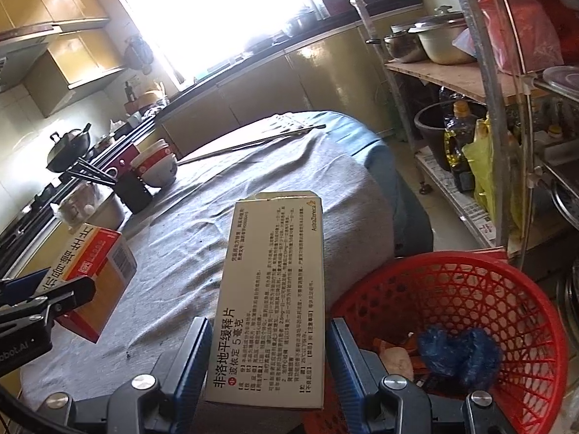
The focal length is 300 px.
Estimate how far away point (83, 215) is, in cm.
68.3
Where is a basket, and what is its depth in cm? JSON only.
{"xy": [521, 291], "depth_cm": 20.5}
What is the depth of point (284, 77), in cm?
147.4
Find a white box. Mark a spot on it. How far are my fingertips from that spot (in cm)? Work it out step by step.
Where the fingertips would meet: at (267, 328), depth ≈ 12.9 cm
White box: at (272, 306), depth ≈ 12.2 cm
Ahead = object depth − fingertip depth = 12.2 − 12.9 = -0.7 cm
Right of the fingertips ≈ 0.2 cm
Down from the fingertips ≈ -1.1 cm
Total distance = √(ahead² + right² + down²) = √((-0.7)² + 0.2² + (-1.1)²) = 1.3 cm
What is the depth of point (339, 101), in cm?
151.1
